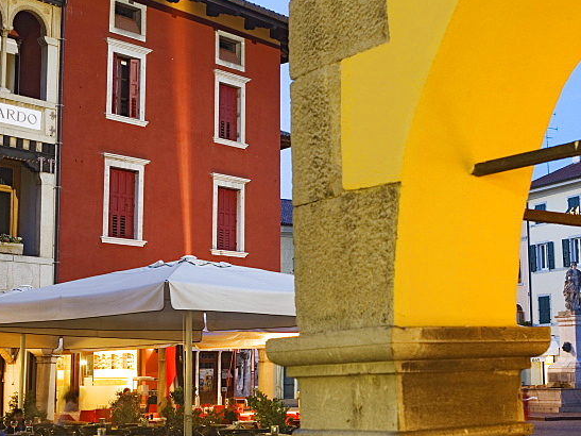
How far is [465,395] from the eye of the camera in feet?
11.3

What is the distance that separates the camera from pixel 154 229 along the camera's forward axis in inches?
958

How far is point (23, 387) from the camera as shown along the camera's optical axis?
1569 centimetres

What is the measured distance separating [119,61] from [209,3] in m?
2.92

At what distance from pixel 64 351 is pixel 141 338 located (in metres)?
4.52

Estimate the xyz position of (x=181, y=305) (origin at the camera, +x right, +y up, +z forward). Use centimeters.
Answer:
(-113, -91, 1090)

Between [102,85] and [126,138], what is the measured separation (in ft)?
4.30

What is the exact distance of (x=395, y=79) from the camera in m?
3.40

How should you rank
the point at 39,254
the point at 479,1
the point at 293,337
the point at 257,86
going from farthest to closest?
the point at 257,86 > the point at 39,254 > the point at 293,337 > the point at 479,1

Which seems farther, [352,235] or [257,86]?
[257,86]

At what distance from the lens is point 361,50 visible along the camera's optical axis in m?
3.59

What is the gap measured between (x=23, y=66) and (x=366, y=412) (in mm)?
20731

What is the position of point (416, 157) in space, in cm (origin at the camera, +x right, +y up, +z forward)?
(40, 19, 333)

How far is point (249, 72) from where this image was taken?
26826 mm

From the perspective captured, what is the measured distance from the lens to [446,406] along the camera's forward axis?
3371mm

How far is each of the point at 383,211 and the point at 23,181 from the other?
790 inches

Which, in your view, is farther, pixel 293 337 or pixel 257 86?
pixel 257 86

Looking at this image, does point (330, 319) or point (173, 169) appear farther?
point (173, 169)

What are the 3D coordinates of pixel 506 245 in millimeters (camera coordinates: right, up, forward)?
(744, -94, 3596)

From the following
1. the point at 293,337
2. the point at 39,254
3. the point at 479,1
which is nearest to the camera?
the point at 479,1

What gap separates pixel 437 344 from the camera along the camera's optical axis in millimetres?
3279

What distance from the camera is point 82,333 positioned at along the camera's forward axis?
15.5 meters

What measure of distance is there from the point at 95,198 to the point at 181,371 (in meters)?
4.99
